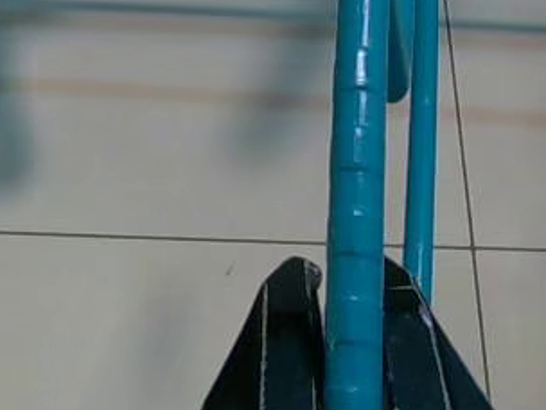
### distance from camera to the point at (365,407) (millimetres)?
about 72 mm

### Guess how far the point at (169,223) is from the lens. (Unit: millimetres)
about 787 mm

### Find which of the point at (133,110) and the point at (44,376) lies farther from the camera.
the point at (133,110)

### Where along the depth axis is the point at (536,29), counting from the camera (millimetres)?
about 918 mm

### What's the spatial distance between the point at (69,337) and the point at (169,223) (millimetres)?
about 156 mm

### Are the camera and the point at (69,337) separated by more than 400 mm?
yes

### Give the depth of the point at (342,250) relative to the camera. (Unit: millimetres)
about 75 mm

